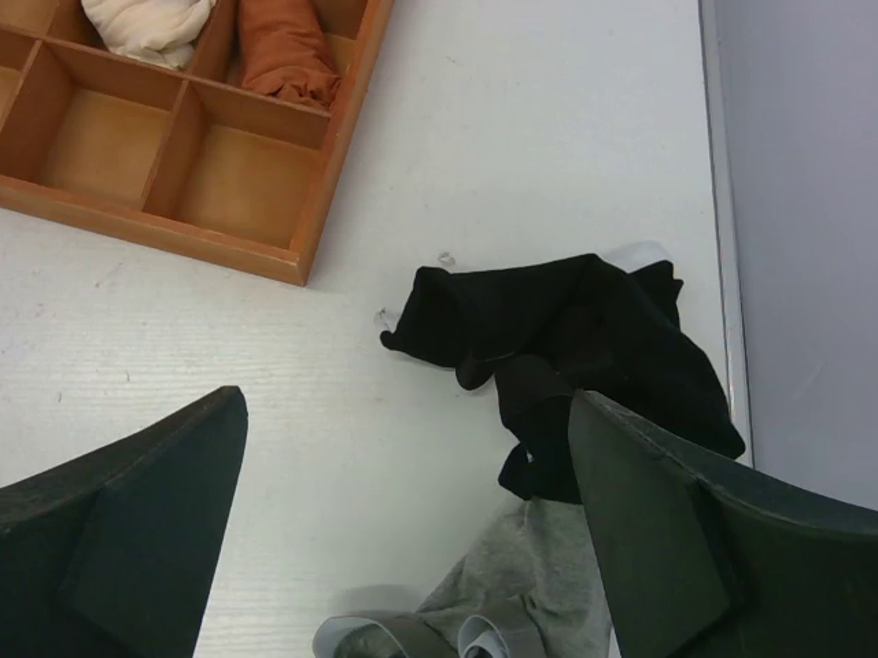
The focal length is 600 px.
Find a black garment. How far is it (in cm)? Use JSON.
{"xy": [565, 325], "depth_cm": 33.6}
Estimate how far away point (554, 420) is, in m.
0.268
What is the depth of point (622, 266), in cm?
36.8
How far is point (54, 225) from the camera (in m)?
0.357
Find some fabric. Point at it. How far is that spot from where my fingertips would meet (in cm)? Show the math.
Where the fingertips would meet: at (405, 401), depth: about 14.9 cm
Fabric: at (287, 55), depth: about 34.9 cm
Ahead = object depth - fingertip depth = 34.9 - 14.9 = 20.0 cm
Right of the fingertips: about -7.4 cm
Down from the fingertips: about -17.9 cm
Distance = sqrt(ahead^2 + right^2 + down^2) = sqrt(20.0^2 + (-7.4)^2 + (-17.9)^2) = 27.8 cm
